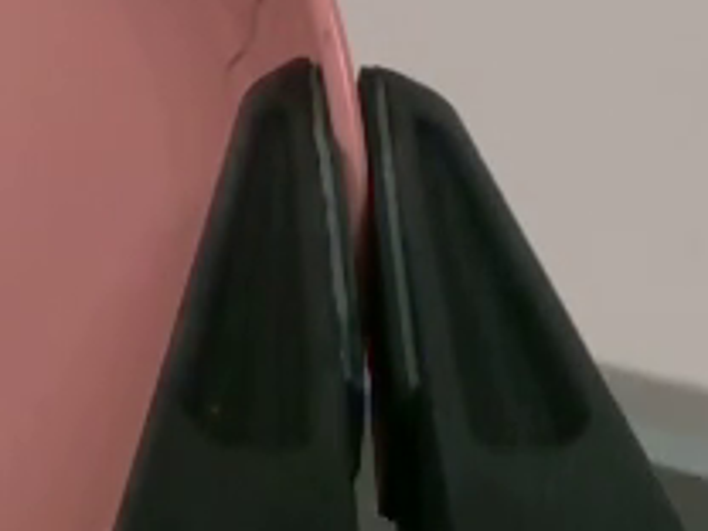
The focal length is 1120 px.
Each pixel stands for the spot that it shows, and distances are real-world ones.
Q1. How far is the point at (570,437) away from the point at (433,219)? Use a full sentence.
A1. The actual distance between the point at (570,437) and the point at (433,219) is close to 2.6 centimeters.

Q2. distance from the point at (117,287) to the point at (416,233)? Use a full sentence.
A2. A string stretched from the point at (117,287) to the point at (416,233) would measure 6.5 centimeters.

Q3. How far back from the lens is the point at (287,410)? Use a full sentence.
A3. The z-distance from the camera to the point at (287,410) is 8.6 centimeters.

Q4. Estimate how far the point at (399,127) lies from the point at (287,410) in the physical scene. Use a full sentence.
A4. The vector from the point at (287,410) to the point at (399,127) has a length of 3.8 centimeters.

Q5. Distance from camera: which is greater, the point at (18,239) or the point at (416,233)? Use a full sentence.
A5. Depth comparison of the point at (18,239) and the point at (416,233): the farther is the point at (18,239).

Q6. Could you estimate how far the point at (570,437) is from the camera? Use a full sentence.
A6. Seen from the camera, the point at (570,437) lies at a depth of 8.6 centimeters.

